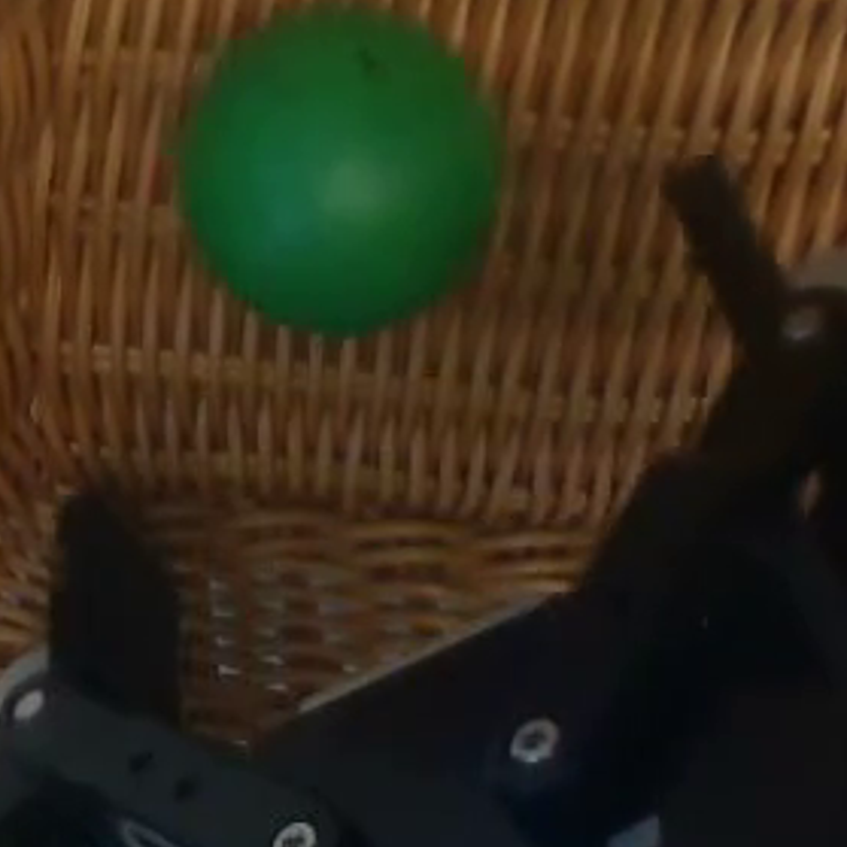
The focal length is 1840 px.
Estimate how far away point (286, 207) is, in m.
0.25
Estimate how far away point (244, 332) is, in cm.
30.0
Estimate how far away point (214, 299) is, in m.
0.30
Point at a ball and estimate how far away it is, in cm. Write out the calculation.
Location: (344, 171)
Opposite edges: (262, 24), (414, 311)
Size in pixels = sqrt((414 - 262)^2 + (311 - 24)^2) = 325 px
Physical size ≈ 4.5 cm
Distance = focal length * physical size / size in pixels = 1840 * 4.5 / 325 = 25.5 cm
